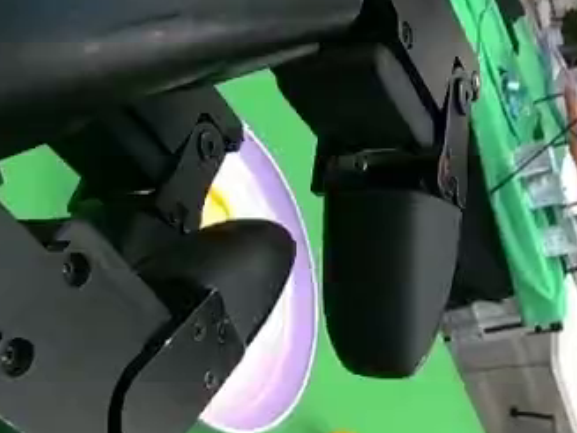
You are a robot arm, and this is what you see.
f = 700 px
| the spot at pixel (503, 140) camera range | 1014 mm |
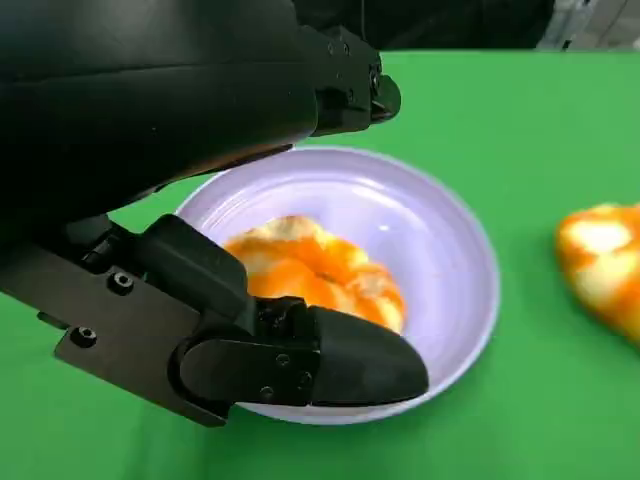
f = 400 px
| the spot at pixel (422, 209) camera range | 278 mm |
